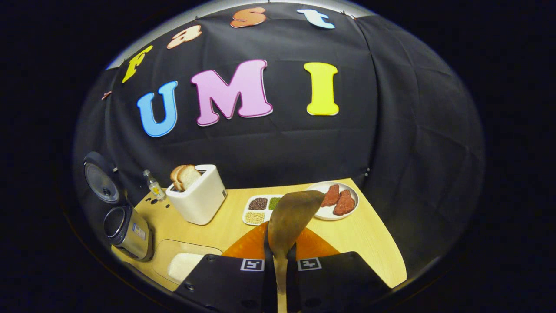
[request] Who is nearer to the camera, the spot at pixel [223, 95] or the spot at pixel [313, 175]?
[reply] the spot at pixel [223, 95]
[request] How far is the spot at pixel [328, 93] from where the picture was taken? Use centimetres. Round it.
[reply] around 54 cm
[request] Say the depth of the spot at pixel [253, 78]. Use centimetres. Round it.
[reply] around 49 cm
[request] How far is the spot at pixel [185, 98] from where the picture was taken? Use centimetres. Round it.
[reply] around 48 cm
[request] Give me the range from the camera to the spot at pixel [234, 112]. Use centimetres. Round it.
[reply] around 55 cm
